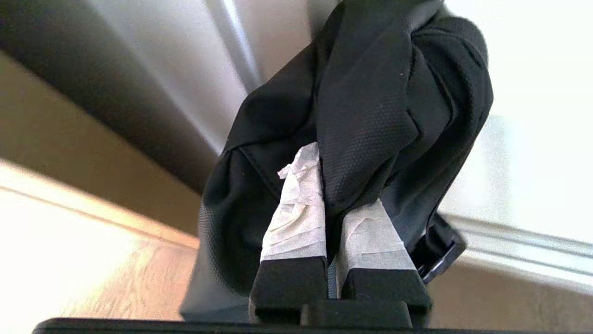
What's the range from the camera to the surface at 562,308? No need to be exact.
0.71 metres
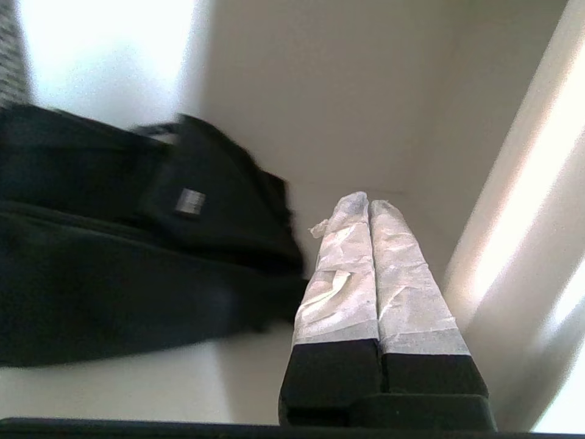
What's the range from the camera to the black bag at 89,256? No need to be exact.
0.32 metres
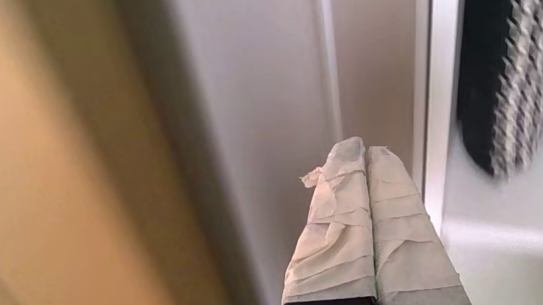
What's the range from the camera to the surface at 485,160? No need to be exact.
0.50 metres
